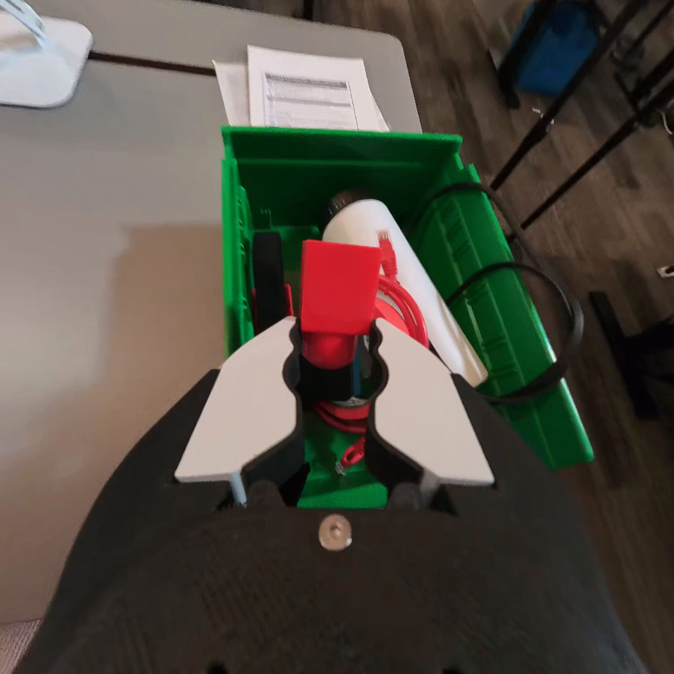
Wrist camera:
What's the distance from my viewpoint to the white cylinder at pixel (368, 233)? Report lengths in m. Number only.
0.240

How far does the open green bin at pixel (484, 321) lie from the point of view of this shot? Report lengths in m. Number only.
0.243

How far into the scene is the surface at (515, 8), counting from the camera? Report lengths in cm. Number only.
220.8

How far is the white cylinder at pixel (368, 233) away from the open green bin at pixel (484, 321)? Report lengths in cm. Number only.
12.4

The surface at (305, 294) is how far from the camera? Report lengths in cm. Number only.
11.7

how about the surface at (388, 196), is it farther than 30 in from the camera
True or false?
False.

